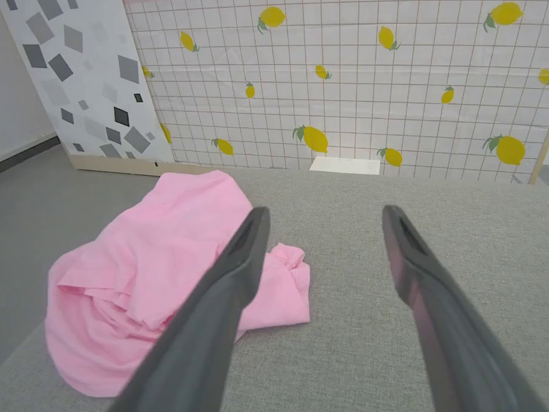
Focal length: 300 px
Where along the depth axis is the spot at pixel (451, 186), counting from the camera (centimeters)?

39.5 cm

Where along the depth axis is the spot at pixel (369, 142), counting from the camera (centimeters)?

90.1 cm

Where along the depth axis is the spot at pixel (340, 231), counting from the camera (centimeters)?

33.7 cm

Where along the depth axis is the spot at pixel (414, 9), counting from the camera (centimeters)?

66.6 cm

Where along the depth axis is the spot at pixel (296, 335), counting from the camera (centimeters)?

24.4 cm

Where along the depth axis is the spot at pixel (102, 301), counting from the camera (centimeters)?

27.3 cm

